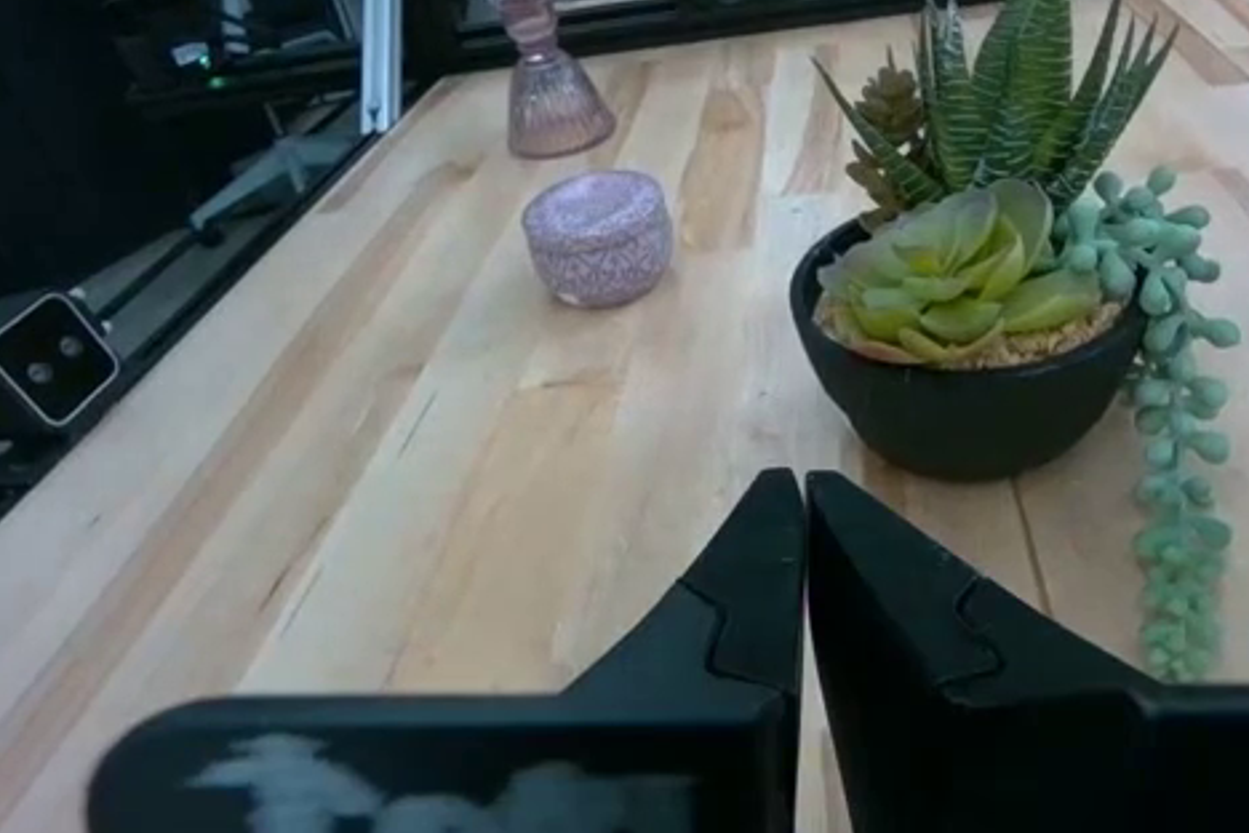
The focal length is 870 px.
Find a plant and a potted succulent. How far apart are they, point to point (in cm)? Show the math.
Plant: pixel (932, 289), depth: about 22.1 cm
Potted succulent: pixel (991, 303), depth: about 22.0 cm
Gap across the image: about 1.5 cm
Depth gap = 22.1 - 22.0 = 0.1 cm
Total distance = sqrt(gap across the image^2 + depth gap^2) = sqrt(1.5^2 + 0.1^2) = 1.5 cm
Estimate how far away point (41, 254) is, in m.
2.213
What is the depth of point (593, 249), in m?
0.352
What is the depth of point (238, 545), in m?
0.290
